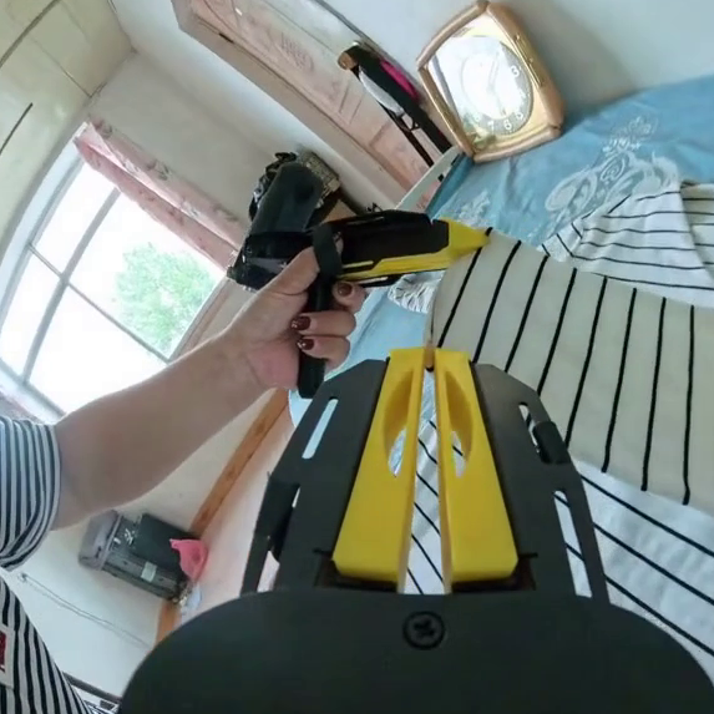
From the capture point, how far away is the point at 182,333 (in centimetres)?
416.2

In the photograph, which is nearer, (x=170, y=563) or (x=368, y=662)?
(x=368, y=662)

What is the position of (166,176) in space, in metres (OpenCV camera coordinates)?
(-2.242, -2.005, 3.464)

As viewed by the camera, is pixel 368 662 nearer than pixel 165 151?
Yes

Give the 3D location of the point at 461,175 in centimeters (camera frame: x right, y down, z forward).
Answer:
(40.5, -75.7, 129.3)

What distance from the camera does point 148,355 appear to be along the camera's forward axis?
395.7 cm

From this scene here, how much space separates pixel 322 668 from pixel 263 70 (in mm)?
3046

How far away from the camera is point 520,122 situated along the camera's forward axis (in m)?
0.911

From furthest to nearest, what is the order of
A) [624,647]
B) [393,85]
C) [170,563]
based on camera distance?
[170,563] → [393,85] → [624,647]

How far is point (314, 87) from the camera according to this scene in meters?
1.929

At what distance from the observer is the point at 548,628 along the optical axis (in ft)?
0.128

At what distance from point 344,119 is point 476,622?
2.637m

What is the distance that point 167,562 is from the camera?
11.141 ft

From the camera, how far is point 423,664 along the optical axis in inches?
1.54

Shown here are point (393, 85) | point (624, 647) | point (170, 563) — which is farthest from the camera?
point (170, 563)

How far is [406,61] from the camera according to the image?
1.156 meters

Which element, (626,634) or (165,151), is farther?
(165,151)

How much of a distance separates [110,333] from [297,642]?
4685 millimetres

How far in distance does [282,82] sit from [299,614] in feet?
9.735

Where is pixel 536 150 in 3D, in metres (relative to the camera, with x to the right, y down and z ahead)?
(0.552, -0.684, 0.923)

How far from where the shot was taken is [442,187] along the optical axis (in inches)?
51.41

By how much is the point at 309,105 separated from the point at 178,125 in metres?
2.314

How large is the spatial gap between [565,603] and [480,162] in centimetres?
149.7
